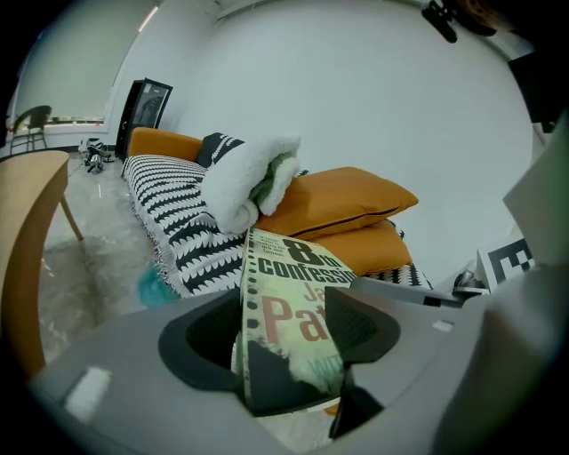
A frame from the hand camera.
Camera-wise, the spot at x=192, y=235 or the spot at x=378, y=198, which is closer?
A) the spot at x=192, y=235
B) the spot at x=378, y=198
A
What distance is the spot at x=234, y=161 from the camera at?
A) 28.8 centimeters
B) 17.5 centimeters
A
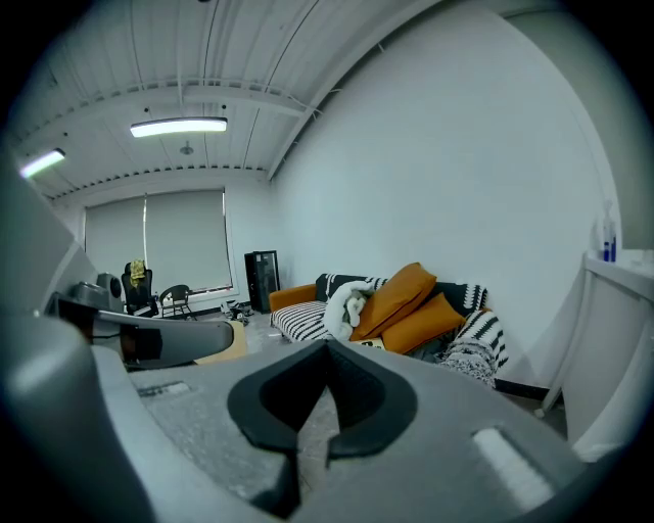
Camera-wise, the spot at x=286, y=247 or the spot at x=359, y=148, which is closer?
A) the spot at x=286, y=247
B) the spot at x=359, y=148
B
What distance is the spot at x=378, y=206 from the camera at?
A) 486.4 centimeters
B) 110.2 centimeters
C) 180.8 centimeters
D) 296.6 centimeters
B
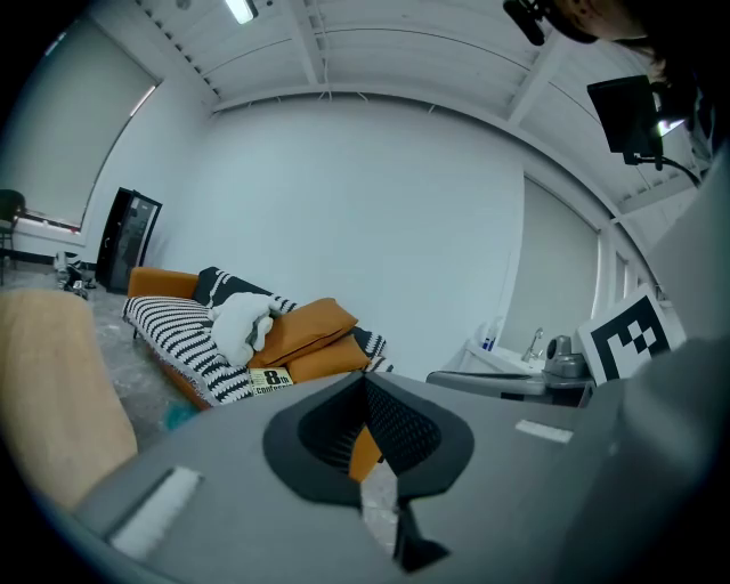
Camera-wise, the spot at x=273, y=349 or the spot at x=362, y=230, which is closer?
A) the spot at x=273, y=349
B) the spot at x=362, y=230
A
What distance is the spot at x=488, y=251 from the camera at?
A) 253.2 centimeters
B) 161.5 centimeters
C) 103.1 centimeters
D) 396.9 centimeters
C
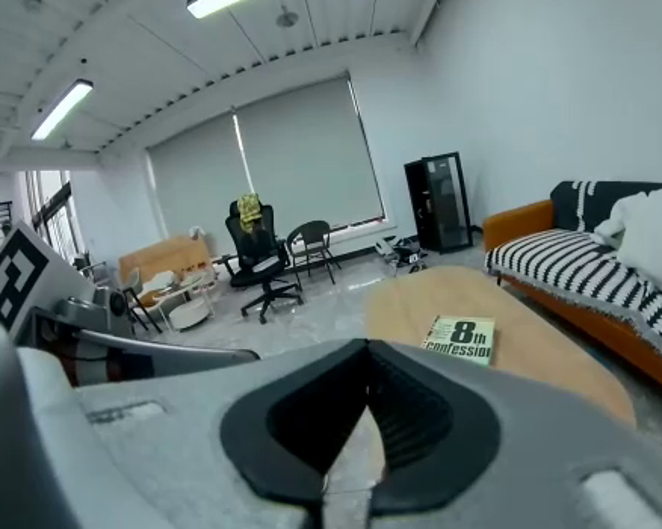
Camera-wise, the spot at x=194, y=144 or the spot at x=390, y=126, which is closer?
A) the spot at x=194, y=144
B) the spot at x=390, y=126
B
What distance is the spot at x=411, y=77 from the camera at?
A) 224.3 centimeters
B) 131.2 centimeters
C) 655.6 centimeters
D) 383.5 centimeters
A
